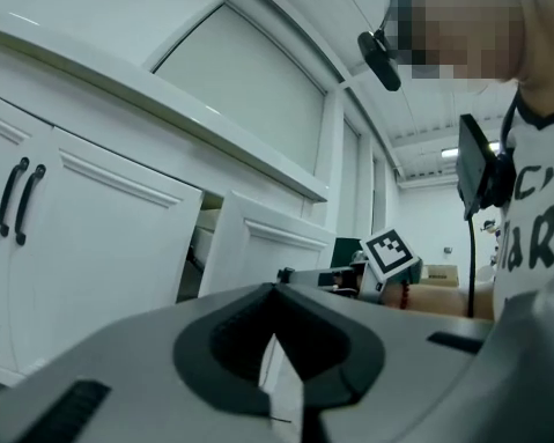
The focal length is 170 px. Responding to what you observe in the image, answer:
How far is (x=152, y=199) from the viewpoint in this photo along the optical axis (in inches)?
10.20

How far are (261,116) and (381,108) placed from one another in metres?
2.106

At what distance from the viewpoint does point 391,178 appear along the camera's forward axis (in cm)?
320.1

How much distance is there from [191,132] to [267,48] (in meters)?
1.753

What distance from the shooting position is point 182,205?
29.5cm

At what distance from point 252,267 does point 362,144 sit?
2843mm

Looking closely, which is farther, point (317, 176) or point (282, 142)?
point (317, 176)

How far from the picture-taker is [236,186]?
0.371 meters

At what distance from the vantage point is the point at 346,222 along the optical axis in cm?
210.1

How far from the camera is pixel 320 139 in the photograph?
1.724m

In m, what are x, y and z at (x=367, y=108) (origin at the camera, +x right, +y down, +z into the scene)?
(1.293, -1.578, 1.997)

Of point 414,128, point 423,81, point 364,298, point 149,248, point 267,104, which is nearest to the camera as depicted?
point 364,298

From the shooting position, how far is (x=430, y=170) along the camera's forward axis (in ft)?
10.418

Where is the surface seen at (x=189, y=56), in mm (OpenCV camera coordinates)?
(-590, -1072, 777)

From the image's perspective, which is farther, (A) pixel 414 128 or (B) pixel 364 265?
(A) pixel 414 128

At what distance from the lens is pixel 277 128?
4.325ft

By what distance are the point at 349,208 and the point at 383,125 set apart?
1672 mm

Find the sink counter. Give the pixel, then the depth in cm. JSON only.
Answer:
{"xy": [138, 87], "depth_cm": 18.6}
